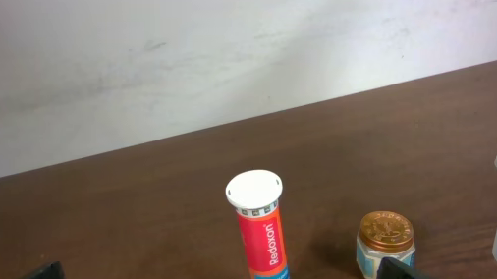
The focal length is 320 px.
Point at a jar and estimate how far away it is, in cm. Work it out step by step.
Location: (386, 244)
Endpoints: (356, 246), (414, 246)
Apparent span = 414 − 356 = 58 px
True span ≈ 4.3 cm
Depth = focal length × true span ÷ apparent span = 320 × 4.3 ÷ 58 = 23.7 cm
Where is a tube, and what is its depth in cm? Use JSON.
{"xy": [264, 256], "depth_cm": 19.7}
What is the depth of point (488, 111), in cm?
46.8
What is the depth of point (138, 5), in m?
0.510
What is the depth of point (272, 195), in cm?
17.5
